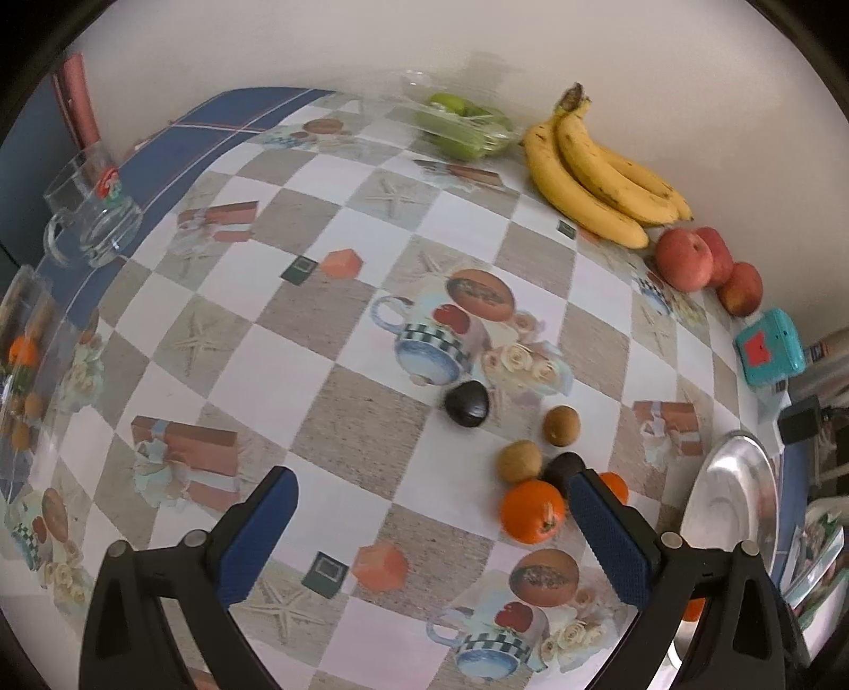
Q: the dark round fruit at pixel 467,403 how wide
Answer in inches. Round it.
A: From the image, the width of the dark round fruit at pixel 467,403 is estimated at 1 in.
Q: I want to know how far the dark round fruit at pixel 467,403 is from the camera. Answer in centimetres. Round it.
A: The dark round fruit at pixel 467,403 sits 18 cm from the camera.
